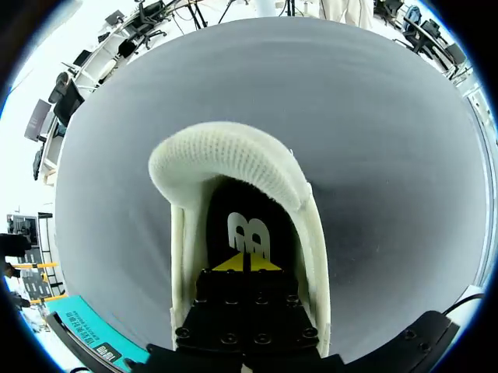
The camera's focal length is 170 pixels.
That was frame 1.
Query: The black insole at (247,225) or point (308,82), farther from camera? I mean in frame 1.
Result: point (308,82)
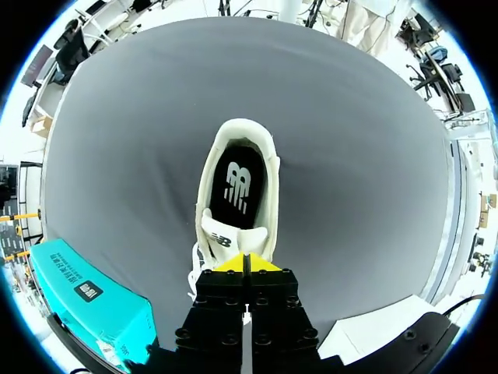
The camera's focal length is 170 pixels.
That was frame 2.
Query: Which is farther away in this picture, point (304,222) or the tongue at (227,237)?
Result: point (304,222)
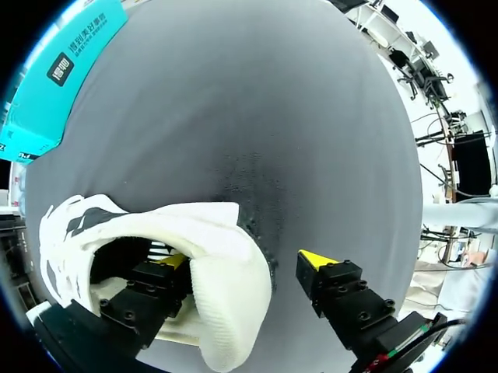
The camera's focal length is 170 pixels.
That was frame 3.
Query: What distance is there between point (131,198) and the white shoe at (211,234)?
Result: 124mm
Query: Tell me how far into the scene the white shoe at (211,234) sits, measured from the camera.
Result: 78mm
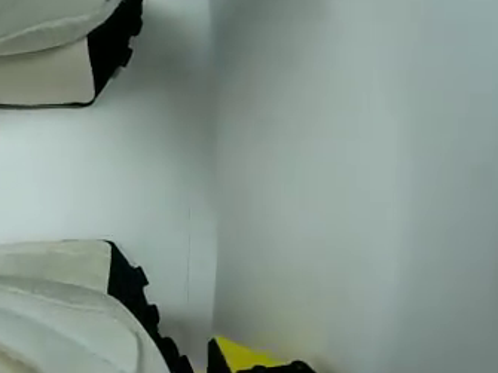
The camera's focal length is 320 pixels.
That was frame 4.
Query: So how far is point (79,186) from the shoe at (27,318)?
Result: 77mm
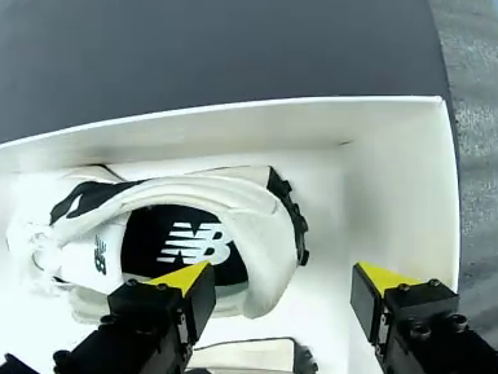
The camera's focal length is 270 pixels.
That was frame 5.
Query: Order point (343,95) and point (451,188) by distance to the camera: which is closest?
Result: point (451,188)
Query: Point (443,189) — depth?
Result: 72mm
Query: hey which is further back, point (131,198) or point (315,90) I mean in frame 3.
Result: point (315,90)
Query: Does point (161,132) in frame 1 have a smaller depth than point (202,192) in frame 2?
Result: no
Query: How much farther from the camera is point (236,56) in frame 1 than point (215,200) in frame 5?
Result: 49mm
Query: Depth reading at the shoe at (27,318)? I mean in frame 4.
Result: 58mm
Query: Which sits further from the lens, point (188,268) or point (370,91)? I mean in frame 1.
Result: point (370,91)
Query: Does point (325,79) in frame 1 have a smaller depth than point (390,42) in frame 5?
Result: yes
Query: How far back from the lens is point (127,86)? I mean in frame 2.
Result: 232mm
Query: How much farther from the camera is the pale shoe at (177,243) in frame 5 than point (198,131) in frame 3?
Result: 31mm
